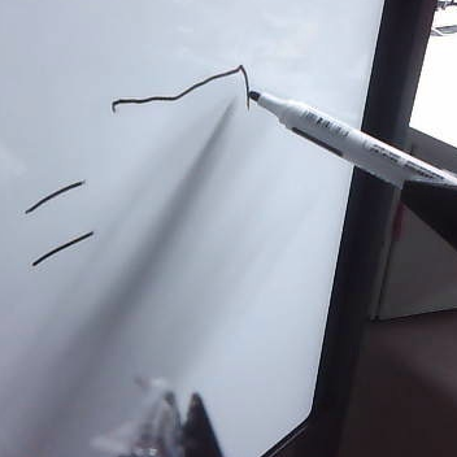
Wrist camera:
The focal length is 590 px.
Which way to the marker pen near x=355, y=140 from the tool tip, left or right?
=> That's right.
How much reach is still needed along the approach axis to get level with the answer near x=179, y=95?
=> Roughly 198 millimeters ahead of the tips.
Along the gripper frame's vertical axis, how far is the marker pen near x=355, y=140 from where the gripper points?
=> It's 38 millimeters down.
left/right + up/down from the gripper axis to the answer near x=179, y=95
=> It's 19 millimeters left and 20 millimeters down in the gripper's frame.
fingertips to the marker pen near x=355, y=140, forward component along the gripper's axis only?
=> It's 186 millimeters.
